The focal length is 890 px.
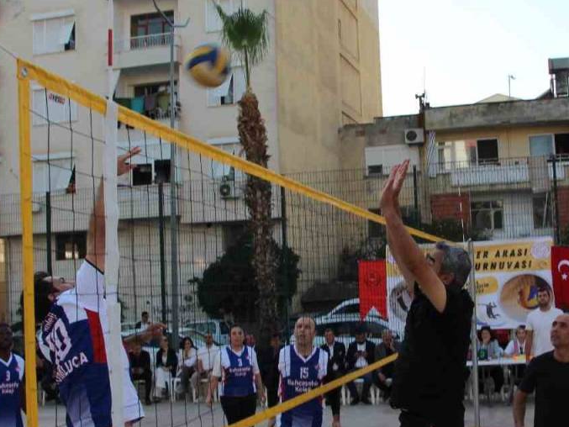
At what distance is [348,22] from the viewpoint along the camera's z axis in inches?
1524

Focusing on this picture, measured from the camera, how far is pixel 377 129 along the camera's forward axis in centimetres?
3398

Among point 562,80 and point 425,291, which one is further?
point 562,80

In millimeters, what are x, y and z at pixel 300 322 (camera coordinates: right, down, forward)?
(137, 915, 7493)

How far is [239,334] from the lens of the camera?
30.5 ft

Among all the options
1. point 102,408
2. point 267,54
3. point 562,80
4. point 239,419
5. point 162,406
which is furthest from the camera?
point 562,80

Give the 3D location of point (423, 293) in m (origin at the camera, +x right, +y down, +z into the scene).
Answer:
(0.68, 0.39, 4.30)

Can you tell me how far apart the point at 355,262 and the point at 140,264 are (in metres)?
3.67

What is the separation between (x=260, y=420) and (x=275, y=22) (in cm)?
2572

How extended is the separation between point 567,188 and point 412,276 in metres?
26.4

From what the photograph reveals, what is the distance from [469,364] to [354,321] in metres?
2.91

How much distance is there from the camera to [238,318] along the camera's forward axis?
1563 cm

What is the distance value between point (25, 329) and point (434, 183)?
94.1 feet

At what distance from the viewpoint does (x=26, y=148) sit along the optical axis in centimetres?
357

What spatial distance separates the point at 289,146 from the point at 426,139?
5.81m

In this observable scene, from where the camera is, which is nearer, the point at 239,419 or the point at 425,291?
the point at 425,291

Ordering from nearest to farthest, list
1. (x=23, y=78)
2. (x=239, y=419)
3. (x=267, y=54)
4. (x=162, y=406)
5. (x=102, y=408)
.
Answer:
(x=23, y=78) < (x=102, y=408) < (x=239, y=419) < (x=162, y=406) < (x=267, y=54)

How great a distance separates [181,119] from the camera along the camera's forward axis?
100 ft

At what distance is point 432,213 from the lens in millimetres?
22288

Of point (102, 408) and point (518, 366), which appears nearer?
point (102, 408)

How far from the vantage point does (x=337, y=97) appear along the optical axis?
1412 inches

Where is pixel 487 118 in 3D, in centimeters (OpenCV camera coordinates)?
(747, -348, 3223)

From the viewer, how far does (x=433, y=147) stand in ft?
107
